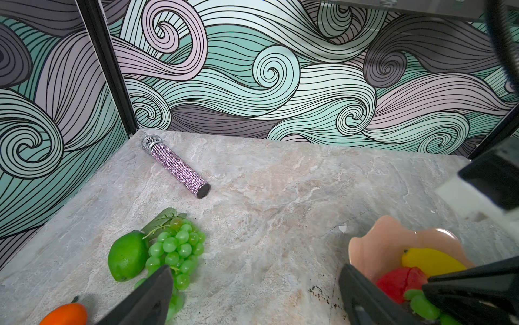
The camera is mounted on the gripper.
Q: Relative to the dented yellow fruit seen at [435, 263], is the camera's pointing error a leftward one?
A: yes
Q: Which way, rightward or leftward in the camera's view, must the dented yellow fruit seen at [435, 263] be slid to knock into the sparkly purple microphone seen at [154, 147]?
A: leftward
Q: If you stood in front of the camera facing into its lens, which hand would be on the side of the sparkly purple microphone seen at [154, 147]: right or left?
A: right
